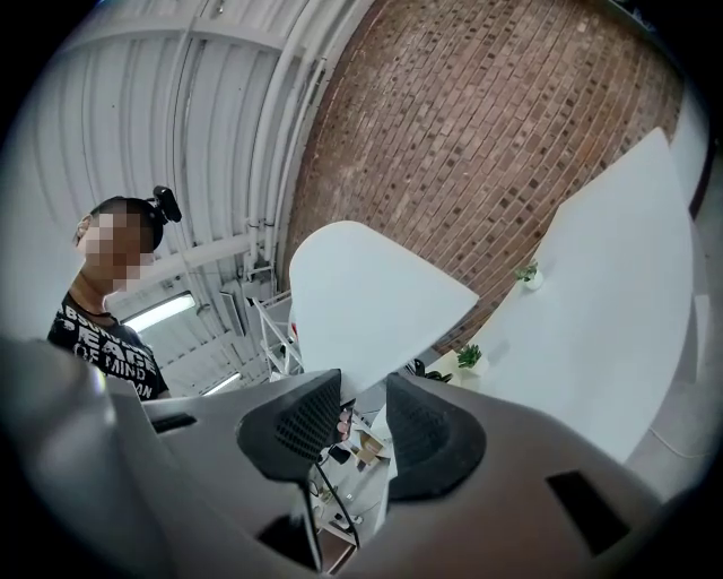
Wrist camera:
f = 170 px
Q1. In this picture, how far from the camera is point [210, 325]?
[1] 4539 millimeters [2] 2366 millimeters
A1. 2

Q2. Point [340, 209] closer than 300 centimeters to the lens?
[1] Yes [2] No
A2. 1

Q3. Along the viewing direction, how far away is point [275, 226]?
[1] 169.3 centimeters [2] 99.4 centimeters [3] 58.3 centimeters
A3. 1

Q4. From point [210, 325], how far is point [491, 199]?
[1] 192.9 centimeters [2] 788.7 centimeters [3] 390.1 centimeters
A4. 3

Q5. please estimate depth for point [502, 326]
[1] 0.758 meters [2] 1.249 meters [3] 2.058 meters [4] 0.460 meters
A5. 4

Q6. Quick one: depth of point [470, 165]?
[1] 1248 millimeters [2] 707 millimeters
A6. 2

